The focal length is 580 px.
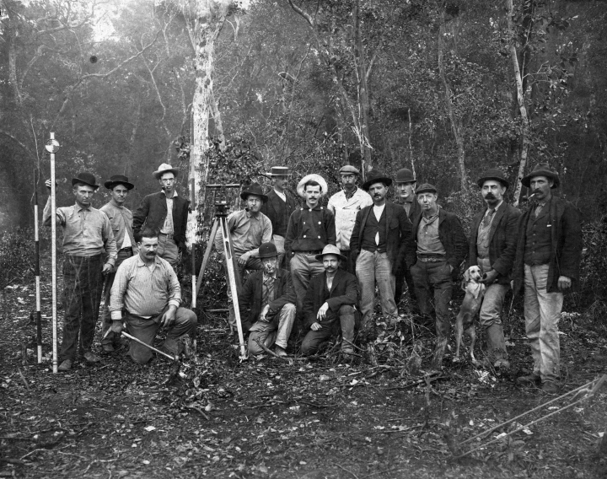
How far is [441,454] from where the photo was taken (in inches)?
167

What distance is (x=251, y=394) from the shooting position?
5504 mm

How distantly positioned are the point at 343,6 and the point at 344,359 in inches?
353

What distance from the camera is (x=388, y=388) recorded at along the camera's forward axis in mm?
5582

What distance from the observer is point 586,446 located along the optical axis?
438 cm

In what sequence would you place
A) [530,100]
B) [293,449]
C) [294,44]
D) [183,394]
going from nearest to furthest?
[293,449] < [183,394] < [530,100] < [294,44]

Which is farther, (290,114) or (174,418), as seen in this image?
(290,114)

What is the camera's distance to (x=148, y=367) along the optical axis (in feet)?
20.9

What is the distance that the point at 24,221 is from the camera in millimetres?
22219

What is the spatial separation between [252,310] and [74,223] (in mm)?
2292

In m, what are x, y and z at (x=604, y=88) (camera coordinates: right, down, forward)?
(10.53, -5.29, 20.38)

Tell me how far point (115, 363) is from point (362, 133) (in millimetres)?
6795

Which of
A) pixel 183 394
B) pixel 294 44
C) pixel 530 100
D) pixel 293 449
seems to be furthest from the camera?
pixel 294 44

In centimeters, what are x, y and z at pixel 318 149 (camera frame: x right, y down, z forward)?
(29, -174, 1128)

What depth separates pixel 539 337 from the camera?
18.5 ft

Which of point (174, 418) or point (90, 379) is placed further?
point (90, 379)

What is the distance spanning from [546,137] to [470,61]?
3.91 metres

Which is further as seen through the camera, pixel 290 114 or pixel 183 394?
pixel 290 114

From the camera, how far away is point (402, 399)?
17.5ft

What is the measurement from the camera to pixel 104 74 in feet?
86.5

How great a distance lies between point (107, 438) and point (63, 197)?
23.4 m

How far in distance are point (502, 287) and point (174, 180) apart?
4.25 meters

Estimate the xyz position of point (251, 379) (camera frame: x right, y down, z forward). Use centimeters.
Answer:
(-53, 142, 593)
